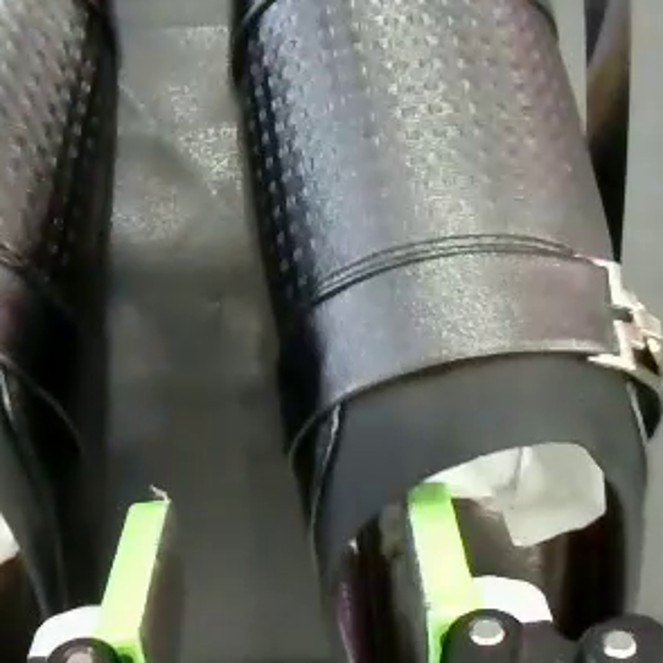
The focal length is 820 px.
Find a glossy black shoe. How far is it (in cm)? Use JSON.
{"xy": [422, 183], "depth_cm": 15.8}
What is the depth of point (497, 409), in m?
0.14
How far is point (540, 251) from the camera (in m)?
0.15
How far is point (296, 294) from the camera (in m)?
0.17
